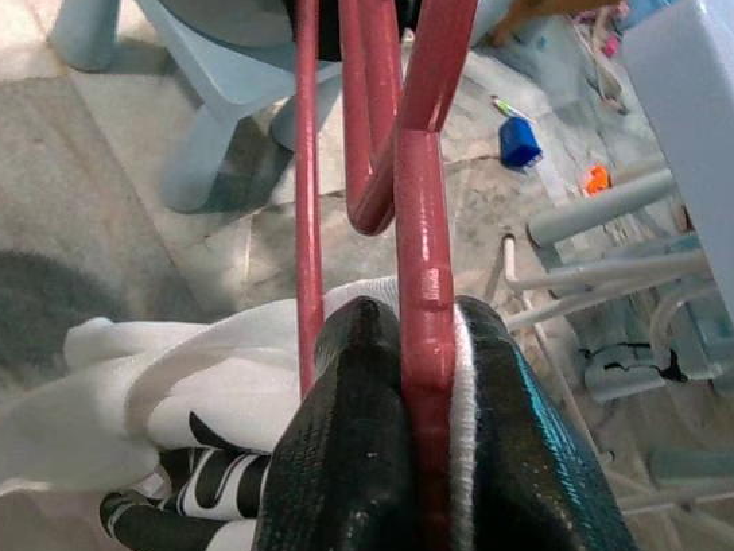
Less than 140 cm from the camera: is that where the point at (x=49, y=92) is? Answer: yes
The point at (x=117, y=78) closer than the point at (x=682, y=120)? Answer: no
Where along the depth axis is the point at (x=77, y=190), counting from the camera? Answer: It's 79.7 cm away.
Please estimate how far the point at (x=77, y=190) lies from the point at (x=49, y=92). Answer: Roughly 15.9 cm in a straight line.
Can you tell how far the point at (x=443, y=415) is from the camera? Answer: Somewhere near 6.5 cm.
